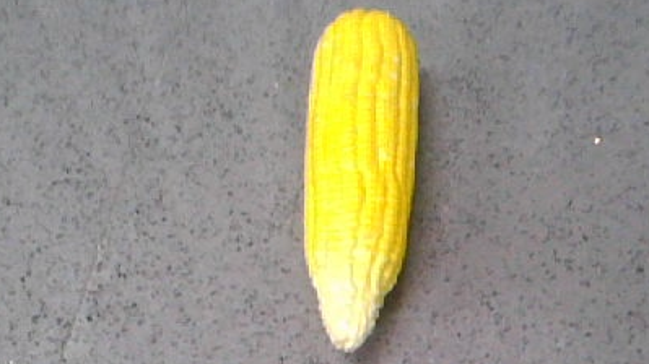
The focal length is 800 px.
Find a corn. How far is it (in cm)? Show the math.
Pixel: (361, 145)
Edges: (304, 177), (413, 183)
Span in pixels = sqrt((413 - 304)**2 + (183 - 177)**2) = 109 px
Actual span ~ 4.6 cm
Distance from the camera = focal length * actual span / span in pixels = 800 * 4.6 / 109 = 33.8 cm
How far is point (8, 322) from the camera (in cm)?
33.5
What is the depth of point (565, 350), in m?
0.32
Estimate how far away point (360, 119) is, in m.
0.34
